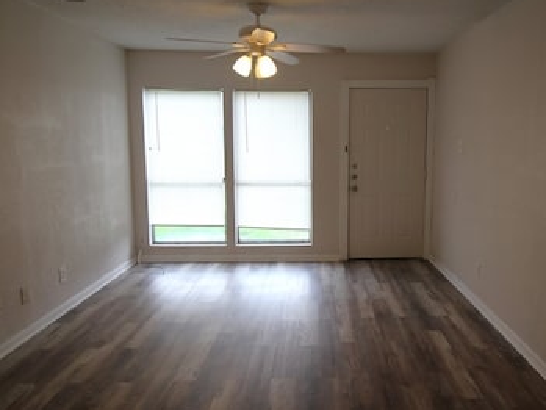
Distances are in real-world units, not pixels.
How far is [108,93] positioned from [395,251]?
3638mm

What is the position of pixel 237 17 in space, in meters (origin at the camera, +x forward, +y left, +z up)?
(3.72, 0.27, 1.49)

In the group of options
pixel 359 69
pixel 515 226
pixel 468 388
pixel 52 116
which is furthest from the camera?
pixel 359 69

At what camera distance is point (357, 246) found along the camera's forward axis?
5554mm

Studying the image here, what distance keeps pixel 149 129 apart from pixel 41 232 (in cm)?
209

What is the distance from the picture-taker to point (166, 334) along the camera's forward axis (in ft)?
11.8

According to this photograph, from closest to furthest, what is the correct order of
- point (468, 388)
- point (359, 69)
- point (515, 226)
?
point (468, 388) < point (515, 226) < point (359, 69)

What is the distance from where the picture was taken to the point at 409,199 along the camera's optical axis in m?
5.41

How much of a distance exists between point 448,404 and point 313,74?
3.87m

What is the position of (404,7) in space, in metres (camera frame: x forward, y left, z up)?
(3.33, -0.99, 1.47)

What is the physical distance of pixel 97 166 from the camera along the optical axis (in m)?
4.71

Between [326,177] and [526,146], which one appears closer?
[526,146]

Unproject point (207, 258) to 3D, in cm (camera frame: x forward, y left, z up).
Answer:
(564, 75, -64)

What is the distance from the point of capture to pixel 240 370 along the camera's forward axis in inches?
117

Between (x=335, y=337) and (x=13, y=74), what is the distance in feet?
9.59

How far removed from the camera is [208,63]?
5.32m

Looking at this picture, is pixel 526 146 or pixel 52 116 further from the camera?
pixel 52 116

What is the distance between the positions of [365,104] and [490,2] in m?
2.21

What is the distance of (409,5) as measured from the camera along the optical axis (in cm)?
329

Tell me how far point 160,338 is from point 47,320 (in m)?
0.98

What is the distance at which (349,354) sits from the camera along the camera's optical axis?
3082mm

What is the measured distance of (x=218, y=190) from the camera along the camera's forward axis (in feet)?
18.3
